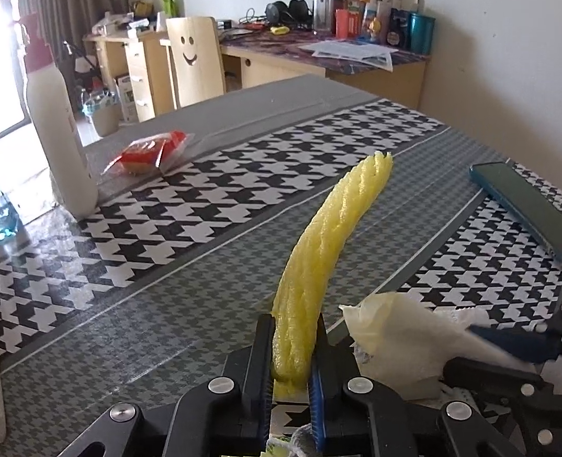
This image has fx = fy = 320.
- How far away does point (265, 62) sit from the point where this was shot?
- Roughly 79.4 centimetres.
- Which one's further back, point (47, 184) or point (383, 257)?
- Point (47, 184).
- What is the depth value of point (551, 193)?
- Roughly 31.3 centimetres.
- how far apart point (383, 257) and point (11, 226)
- Roughly 36.4 centimetres.
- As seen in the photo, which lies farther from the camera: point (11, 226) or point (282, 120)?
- Point (282, 120).
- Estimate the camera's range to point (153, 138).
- Roughly 32.9 centimetres.
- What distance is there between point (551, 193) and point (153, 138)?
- Roughly 50.0 centimetres.
